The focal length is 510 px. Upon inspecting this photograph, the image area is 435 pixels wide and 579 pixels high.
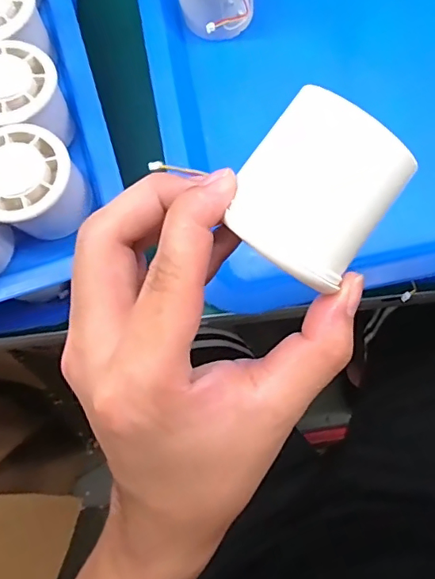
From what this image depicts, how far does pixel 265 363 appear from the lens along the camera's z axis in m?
0.188

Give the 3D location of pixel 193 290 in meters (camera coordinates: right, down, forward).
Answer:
(-0.007, 0.000, 0.163)

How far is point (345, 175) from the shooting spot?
0.532ft

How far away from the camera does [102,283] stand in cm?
17.6

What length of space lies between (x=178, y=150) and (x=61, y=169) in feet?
0.221

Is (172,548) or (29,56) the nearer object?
(172,548)

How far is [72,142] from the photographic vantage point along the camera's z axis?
335 mm

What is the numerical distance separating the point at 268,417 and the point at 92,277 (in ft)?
0.253

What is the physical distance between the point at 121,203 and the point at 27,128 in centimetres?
14.8

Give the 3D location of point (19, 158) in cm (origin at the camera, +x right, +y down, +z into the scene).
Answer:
(-11.0, -7.4, 29.0)

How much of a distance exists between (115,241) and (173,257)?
2.6 cm

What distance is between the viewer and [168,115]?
31.0 cm

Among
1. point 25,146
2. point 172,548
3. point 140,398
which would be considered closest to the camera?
point 140,398

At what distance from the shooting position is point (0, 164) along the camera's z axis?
290 mm

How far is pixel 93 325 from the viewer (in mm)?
177

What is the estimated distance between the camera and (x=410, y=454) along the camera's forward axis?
50.1 centimetres

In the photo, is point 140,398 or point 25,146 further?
point 25,146

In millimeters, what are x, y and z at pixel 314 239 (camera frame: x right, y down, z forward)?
(32, -17, 164)

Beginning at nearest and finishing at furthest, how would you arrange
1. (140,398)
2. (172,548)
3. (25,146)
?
(140,398)
(172,548)
(25,146)

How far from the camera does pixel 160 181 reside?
178 millimetres

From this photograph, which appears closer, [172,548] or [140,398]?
[140,398]

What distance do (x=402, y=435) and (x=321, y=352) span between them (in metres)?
0.386
